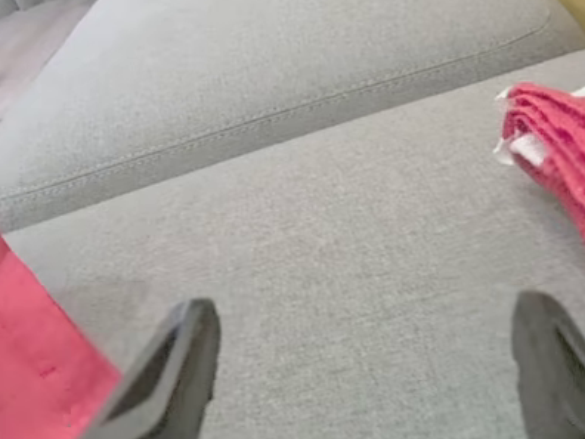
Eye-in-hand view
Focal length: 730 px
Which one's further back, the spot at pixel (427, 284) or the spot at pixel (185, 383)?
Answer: spot at pixel (427, 284)
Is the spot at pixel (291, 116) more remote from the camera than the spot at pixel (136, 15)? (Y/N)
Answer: N
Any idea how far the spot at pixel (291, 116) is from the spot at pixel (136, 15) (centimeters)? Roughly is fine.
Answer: 35
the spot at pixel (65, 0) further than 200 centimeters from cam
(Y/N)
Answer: Y
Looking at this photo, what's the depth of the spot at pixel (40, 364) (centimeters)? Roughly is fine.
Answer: 25
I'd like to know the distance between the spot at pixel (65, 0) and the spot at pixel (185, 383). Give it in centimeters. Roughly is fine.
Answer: 359
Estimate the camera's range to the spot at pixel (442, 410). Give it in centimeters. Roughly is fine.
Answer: 20
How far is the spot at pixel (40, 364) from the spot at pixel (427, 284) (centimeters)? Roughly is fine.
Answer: 13
